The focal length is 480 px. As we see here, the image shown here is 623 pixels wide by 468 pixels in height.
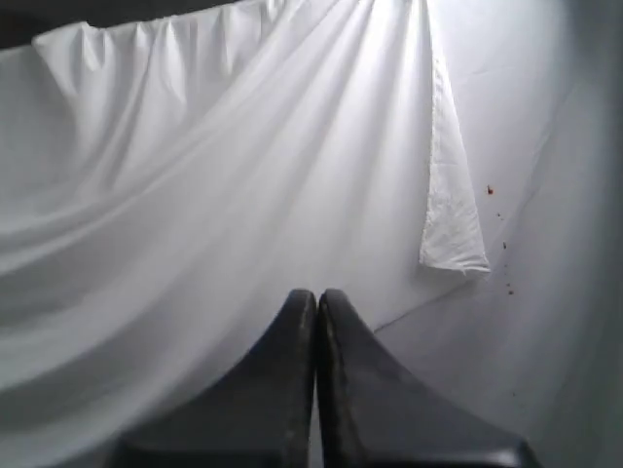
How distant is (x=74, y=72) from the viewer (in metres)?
1.181

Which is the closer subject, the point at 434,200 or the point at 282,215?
the point at 434,200

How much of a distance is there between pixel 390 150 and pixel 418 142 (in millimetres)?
62

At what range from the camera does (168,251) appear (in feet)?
4.010

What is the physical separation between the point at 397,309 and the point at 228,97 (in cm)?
64.1

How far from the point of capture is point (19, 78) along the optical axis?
3.972 ft

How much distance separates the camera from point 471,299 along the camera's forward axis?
1.142 m

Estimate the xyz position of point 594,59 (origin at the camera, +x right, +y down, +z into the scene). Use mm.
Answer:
(588, -320, 1005)

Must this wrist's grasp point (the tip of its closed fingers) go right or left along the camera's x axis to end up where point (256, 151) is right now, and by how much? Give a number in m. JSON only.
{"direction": "left", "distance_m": 0.132}

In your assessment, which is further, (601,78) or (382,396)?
(601,78)

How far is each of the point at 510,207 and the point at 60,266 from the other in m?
1.118

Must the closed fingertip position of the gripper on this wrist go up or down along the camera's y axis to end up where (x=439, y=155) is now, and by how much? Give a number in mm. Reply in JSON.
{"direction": "up", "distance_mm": 164}

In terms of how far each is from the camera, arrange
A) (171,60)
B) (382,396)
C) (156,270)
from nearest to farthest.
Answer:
(382,396) → (171,60) → (156,270)

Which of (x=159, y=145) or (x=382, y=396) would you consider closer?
(x=382, y=396)

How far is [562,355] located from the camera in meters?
1.130

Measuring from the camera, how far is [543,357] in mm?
1138

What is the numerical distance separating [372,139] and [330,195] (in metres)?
0.161

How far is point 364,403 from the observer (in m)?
0.068

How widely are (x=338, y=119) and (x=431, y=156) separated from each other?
22.6 centimetres

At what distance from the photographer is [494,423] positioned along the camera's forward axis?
1188 millimetres

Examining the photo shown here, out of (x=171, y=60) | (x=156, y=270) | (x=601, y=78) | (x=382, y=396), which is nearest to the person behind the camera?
(x=382, y=396)

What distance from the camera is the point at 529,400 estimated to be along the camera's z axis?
1.163m

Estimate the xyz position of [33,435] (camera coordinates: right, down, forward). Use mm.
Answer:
(-790, 629, 1378)

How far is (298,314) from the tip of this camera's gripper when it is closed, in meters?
0.022

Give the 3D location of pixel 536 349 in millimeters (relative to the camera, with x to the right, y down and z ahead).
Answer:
(531, 317, 1137)

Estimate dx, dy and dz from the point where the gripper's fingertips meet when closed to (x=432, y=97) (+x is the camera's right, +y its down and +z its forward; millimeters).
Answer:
(264, -287, 930)

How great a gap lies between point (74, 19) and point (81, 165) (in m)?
0.360
